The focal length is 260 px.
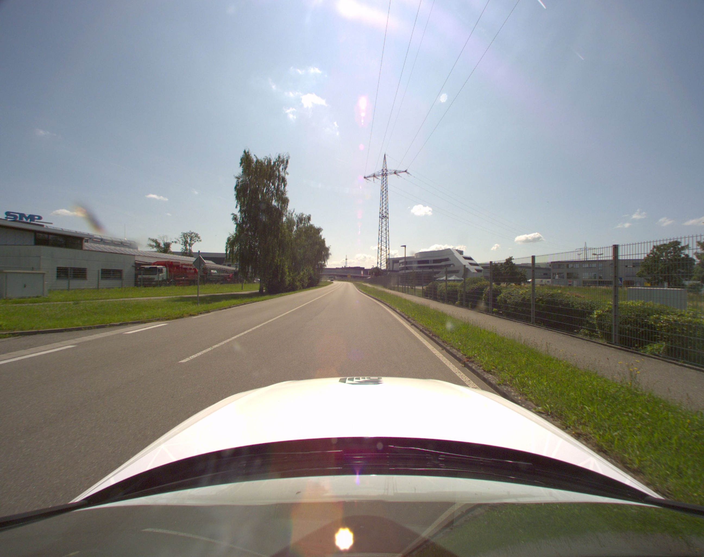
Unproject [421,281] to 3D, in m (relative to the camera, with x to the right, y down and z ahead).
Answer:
(5.14, 0.33, 20.80)

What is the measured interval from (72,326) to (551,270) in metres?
14.4

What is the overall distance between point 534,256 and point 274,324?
28.5 feet

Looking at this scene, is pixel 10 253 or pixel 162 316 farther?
pixel 10 253

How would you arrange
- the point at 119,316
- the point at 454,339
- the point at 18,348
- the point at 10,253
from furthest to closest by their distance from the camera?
1. the point at 10,253
2. the point at 119,316
3. the point at 18,348
4. the point at 454,339

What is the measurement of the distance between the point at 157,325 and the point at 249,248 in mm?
17747

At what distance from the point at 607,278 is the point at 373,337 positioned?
530 cm

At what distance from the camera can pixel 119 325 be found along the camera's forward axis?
9002mm

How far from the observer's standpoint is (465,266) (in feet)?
42.8

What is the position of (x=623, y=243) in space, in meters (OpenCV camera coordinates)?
(5.36, -0.66, 5.30)

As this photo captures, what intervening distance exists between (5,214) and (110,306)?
2960 inches

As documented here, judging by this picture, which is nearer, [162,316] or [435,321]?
[435,321]

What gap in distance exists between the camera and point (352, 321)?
944cm

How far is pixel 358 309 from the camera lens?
13.4 meters

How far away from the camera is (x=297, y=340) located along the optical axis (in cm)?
667

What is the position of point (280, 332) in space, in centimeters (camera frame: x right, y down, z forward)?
(-228, 163, 781)

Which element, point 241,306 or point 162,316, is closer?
point 162,316

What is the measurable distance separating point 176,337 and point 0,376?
10.4ft

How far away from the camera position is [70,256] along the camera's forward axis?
27162mm

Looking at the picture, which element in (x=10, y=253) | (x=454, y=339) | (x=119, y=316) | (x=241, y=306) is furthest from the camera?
(x=10, y=253)

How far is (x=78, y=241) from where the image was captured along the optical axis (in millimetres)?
34604

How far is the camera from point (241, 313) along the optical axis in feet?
40.5

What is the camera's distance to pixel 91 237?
3480 centimetres
